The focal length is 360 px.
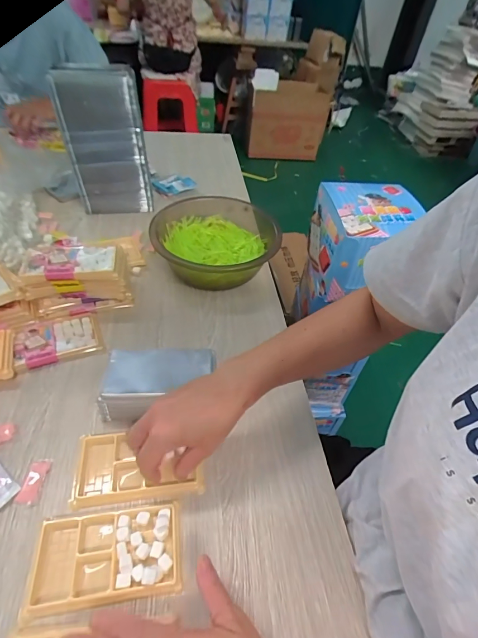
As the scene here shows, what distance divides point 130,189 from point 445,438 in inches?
28.98

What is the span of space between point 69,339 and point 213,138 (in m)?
0.919

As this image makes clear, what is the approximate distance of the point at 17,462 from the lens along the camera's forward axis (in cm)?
40.3

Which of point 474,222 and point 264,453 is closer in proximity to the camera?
point 474,222

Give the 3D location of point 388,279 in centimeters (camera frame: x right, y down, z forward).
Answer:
(14.2, -3.8, 34.0)

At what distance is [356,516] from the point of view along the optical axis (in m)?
0.368

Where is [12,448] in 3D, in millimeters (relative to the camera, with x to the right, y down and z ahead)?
(-262, 150, 412)

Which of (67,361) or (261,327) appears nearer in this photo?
(67,361)

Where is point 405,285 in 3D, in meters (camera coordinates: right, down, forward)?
(0.150, -0.030, 0.321)

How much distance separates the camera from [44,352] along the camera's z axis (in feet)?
1.623

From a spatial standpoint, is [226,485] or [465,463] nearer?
[465,463]

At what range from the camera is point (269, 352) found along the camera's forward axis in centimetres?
36.8

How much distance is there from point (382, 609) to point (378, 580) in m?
0.020

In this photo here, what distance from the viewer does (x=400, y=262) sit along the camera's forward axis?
318mm

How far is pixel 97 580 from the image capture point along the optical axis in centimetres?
33.4

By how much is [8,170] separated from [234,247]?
0.493m

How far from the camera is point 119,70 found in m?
0.633

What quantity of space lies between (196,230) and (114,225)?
0.730 feet

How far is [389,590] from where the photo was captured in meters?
0.308

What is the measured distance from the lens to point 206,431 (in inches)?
13.27

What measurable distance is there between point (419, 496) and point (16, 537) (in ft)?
1.224

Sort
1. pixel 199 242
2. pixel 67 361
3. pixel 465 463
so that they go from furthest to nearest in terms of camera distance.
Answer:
pixel 199 242
pixel 67 361
pixel 465 463

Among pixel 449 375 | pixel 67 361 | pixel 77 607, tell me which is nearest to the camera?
pixel 449 375
